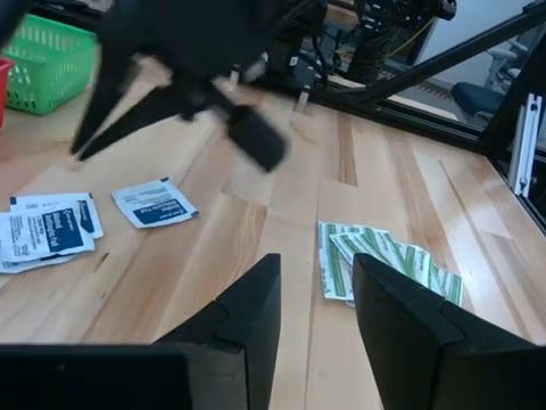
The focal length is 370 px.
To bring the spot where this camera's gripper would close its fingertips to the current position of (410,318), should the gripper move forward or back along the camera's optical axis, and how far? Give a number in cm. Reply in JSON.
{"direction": "back", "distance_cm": 4.1}

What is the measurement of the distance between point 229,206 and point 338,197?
115 mm

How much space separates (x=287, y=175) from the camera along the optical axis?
0.373m

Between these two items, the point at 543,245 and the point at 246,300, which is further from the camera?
the point at 543,245

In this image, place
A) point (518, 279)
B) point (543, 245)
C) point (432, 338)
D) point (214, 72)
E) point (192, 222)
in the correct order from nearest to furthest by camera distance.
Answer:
point (432, 338) < point (214, 72) < point (192, 222) < point (518, 279) < point (543, 245)

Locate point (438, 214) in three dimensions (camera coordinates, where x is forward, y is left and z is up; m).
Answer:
(0.386, -0.177, -0.010)

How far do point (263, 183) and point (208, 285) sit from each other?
0.447ft

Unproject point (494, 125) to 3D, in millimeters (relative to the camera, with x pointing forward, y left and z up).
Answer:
(551, -339, 121)

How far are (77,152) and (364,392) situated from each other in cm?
23.1

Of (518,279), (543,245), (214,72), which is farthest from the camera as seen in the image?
(543,245)

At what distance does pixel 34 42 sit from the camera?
40.6 cm

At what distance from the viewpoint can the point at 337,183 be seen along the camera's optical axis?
0.384 metres

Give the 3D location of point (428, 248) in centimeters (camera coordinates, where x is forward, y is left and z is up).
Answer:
(33.1, -14.2, -4.0)

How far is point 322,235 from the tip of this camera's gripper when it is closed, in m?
0.201

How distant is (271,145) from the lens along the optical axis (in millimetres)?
239

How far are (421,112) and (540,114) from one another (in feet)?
0.550

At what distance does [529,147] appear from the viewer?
0.499 metres

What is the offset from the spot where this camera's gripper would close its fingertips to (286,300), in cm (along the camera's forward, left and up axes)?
(13.6, 0.5, -4.3)

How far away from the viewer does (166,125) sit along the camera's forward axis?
0.394 m

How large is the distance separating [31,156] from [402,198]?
0.348 metres

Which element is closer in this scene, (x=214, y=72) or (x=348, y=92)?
(x=214, y=72)

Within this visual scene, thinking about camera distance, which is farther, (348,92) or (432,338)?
(348,92)

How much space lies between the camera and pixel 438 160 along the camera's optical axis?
508 mm

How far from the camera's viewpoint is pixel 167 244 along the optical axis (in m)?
0.259

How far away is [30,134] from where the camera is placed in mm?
322

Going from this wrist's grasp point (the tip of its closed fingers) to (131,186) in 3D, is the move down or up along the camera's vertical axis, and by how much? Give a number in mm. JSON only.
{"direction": "up", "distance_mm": 35}

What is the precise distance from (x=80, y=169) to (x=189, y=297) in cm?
15.5
